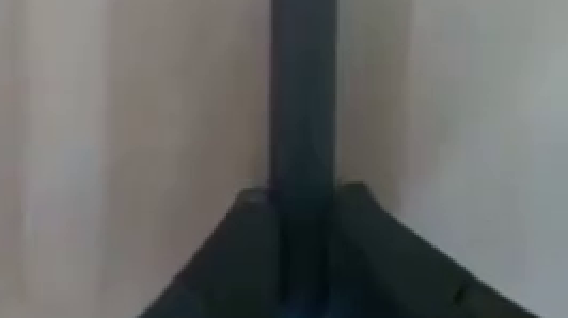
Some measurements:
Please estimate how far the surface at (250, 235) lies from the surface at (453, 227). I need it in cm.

About 2.6cm.

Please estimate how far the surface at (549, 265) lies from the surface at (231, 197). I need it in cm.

About 4.3cm.

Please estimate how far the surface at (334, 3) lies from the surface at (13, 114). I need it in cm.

About 4.3cm.

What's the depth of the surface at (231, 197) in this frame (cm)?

Depth: 8.9cm.

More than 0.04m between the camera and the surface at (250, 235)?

Yep.

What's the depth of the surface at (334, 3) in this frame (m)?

Estimated at 0.085m.

